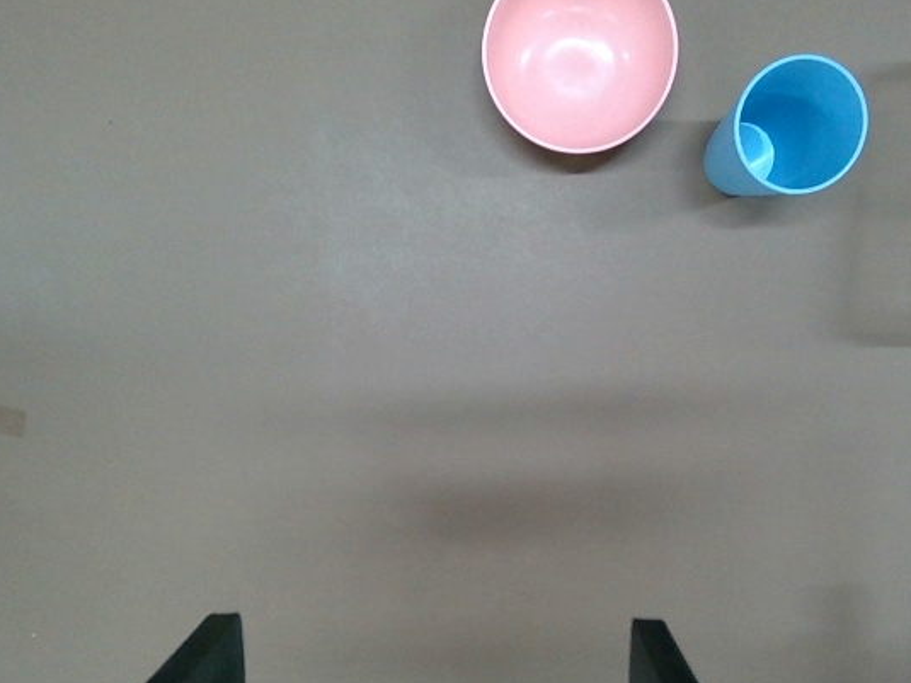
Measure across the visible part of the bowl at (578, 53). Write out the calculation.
Real size ≈ 13.4 cm
Opposite edges: (484, 67), (675, 67)
Size in the image = 675 - 484 = 191 px
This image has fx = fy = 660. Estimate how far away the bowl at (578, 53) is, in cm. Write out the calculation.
Depth = focal length × real size / size in the image = 660 × 13.4 / 191 = 46.3 cm
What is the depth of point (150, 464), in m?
0.553
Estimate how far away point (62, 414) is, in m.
0.548
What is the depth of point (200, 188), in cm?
51.9
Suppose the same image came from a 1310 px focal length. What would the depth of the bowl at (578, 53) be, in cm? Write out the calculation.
Depth = focal length × real size / size in the image = 1310 × 13.4 / 191 = 91.9 cm
